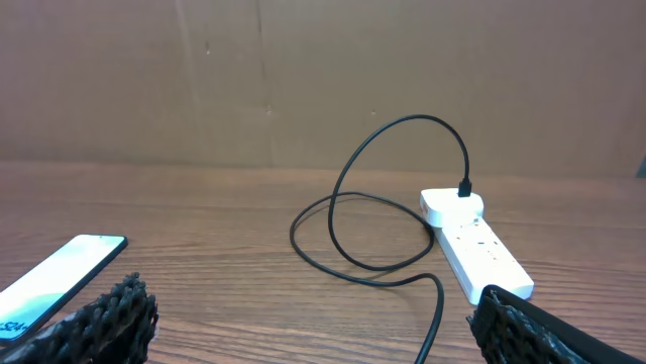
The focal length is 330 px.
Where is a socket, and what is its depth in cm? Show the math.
Position in the image: (472, 246)
Endpoints: (447, 260), (494, 233)
Span in pixels = √((494 − 447)² + (260 − 233)²) = 54 px
True span ≈ 6.5 cm
Depth = focal length × true span ÷ span in pixels = 330 × 6.5 ÷ 54 = 39.7 cm
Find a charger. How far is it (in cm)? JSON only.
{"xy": [450, 207], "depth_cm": 39.4}
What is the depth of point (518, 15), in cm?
49.0
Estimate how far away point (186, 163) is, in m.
0.677
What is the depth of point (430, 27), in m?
0.513
